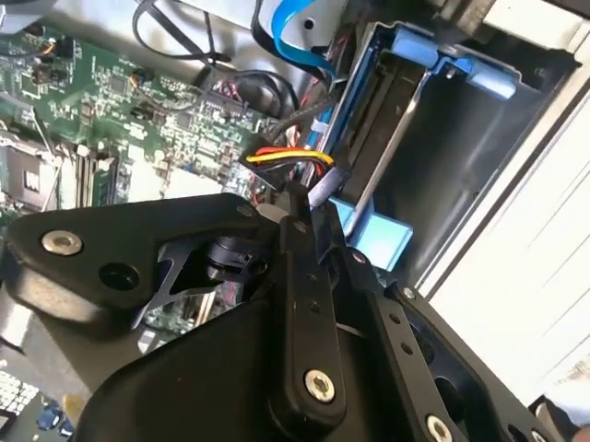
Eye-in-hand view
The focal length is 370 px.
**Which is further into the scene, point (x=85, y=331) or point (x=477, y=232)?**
Point (x=477, y=232).

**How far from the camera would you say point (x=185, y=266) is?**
0.099 meters.

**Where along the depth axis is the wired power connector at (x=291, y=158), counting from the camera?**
0.152 meters.

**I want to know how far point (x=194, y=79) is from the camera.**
0.292 meters.

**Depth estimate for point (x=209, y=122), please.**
0.300 meters.

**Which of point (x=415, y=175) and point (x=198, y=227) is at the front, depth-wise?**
Point (x=198, y=227).

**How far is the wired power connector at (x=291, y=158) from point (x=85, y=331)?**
0.105 meters.

